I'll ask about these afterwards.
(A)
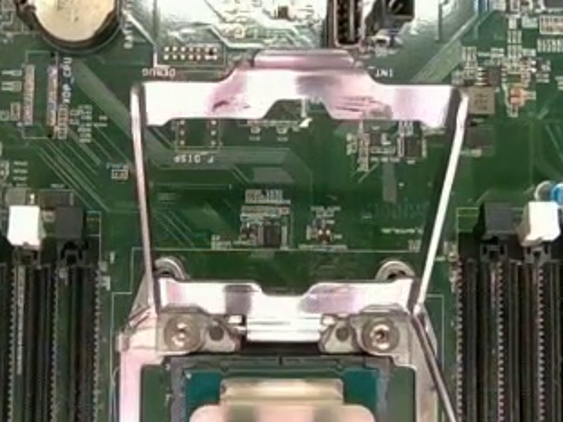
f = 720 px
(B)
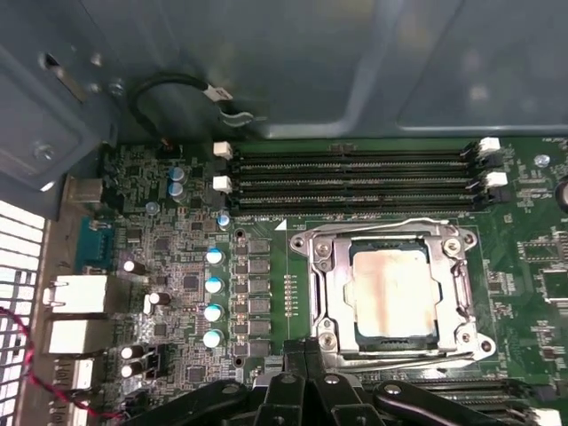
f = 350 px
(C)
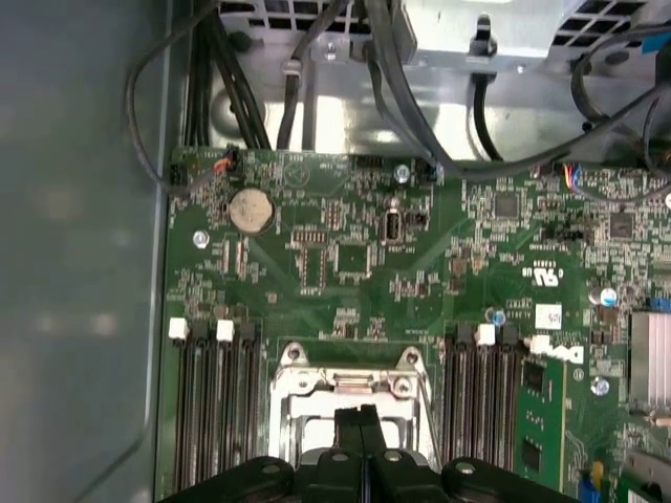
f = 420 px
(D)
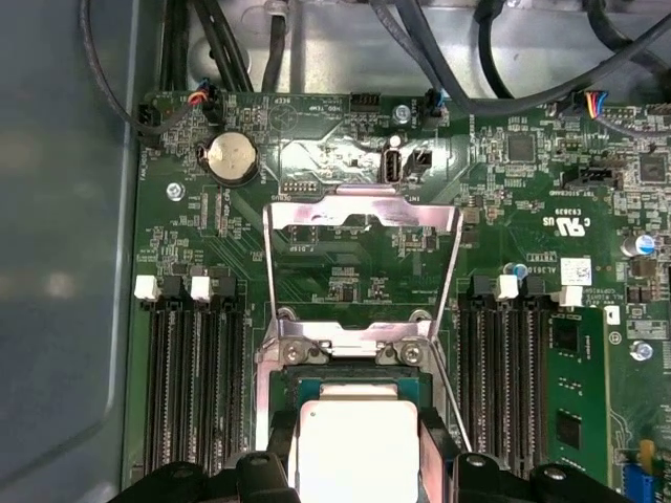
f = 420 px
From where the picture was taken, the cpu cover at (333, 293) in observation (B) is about 180 mm away.
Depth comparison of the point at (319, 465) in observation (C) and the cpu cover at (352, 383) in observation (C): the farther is the cpu cover at (352, 383) in observation (C).
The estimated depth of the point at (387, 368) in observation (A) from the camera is 171 mm.
